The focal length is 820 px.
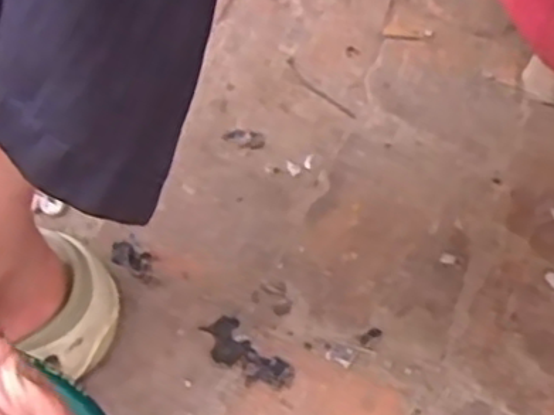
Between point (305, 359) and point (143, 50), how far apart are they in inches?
10.42

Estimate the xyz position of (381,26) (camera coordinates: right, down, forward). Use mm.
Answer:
(87, -151, 670)

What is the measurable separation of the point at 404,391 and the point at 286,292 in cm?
9.2

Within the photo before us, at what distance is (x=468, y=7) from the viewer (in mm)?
679

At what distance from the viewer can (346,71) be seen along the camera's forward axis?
0.638 m

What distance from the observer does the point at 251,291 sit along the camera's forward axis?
508 mm

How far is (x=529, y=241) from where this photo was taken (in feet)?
1.778

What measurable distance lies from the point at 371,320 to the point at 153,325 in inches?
5.17

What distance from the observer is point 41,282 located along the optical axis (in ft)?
1.393

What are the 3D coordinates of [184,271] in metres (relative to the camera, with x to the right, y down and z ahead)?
(-0.058, 0.039, 0.515)

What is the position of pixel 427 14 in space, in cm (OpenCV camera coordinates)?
(12.6, -16.3, 67.8)

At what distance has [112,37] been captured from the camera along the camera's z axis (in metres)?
0.254

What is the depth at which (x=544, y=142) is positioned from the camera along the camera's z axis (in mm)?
602

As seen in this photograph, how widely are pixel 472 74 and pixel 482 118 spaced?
43 millimetres

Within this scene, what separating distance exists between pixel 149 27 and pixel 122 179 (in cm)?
5.8

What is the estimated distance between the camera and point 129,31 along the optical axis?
0.257 m

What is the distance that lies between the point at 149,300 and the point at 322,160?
164 millimetres

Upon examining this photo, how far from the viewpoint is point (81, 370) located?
1.490ft
